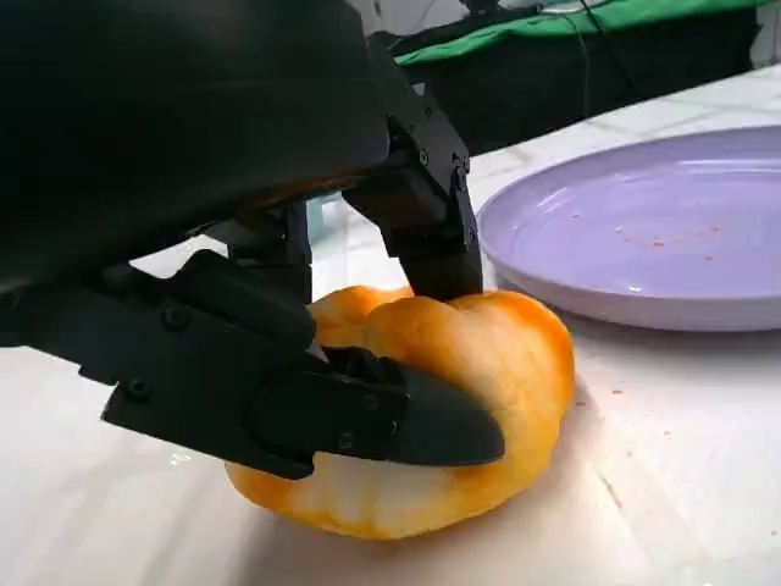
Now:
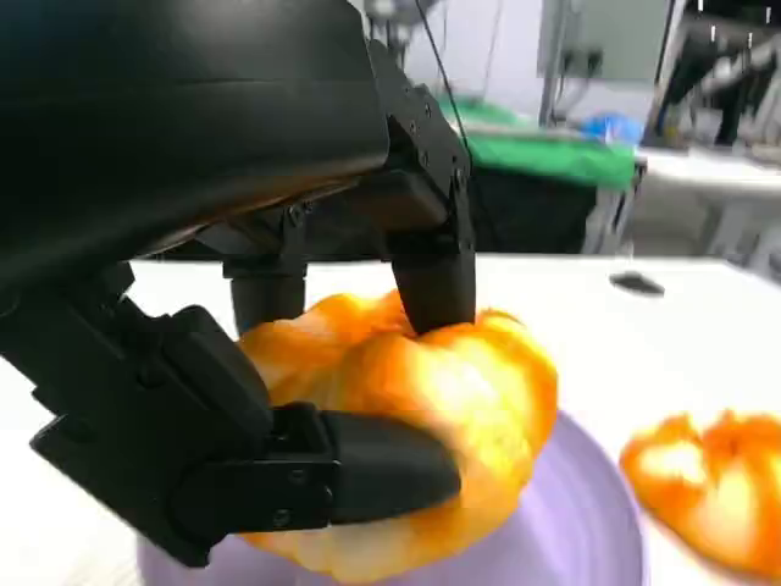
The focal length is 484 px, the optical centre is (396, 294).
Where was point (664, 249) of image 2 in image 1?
out of view
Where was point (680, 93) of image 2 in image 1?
out of view
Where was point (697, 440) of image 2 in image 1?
out of view
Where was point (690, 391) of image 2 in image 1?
out of view
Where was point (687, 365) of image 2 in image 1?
out of view
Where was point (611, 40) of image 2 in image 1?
out of view
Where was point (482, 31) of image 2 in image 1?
out of view
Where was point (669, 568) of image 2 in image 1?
out of view
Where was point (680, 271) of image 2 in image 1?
out of view
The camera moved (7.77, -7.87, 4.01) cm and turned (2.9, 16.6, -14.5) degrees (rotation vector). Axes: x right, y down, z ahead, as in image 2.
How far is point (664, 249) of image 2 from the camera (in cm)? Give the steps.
Same point in image 1: out of view, so can't triangulate
Depth ≈ 286.8 cm
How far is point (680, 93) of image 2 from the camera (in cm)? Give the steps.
Same point in image 1: out of view, so can't triangulate
Depth ≈ 241.2 cm
